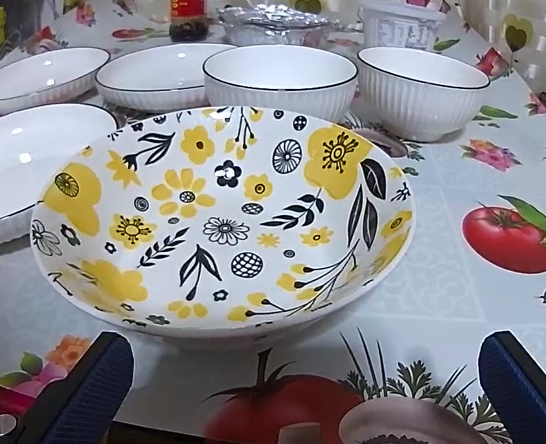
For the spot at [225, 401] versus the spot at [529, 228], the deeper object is the spot at [529, 228].
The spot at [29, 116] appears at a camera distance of 0.31 m.
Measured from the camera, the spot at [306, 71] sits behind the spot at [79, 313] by 0.16 m.
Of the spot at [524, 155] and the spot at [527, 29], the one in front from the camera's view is the spot at [524, 155].
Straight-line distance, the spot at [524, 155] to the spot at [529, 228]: 0.12 m.
